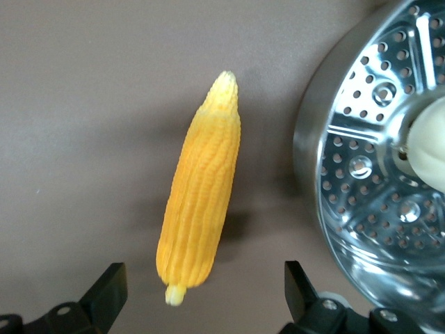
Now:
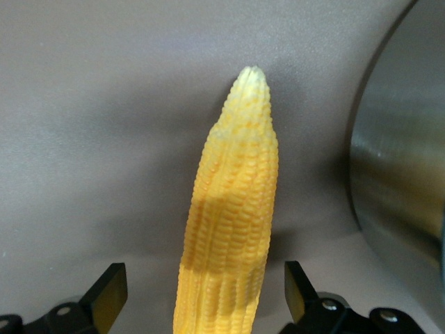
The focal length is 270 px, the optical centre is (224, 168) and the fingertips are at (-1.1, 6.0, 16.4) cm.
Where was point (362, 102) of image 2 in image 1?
[300, 108]
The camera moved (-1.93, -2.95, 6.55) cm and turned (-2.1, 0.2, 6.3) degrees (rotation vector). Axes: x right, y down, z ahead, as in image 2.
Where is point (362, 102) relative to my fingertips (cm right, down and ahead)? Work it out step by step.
Match in image 1: (300, 108)
Lens distortion: small
Corrected for the turn = (300, 108) rotated by (2.1, -0.2, -6.3) degrees = (292, 90)
Parallax in x = 292 - 362 = -70 px
Pixels from centre = 292 - 224 = 68 px
Depth = (focal length * move right - pixels from centre * move ahead) / parallax = (270 * (-1.93) - 68 * 6.55) / (-70) = (-521.1 - 445.4) / (-70) = -966.5 / (-70) = 13.8 cm
Right of the camera = (x - centre x) * depth / focal length = (362 - 224) * 13.8 / 270 = 7.1 cm
Down from the camera = (y - centre y) * depth / focal length = (102 - 168) * 13.8 / 270 = -3.4 cm
From the fingertips = (right, down, depth) - fingertips = (7.1, -3.4, 13.8) - (-1.1, 6.0, 16.4) = (8.2, -9.4, -2.6) cm
Between the fingers? no
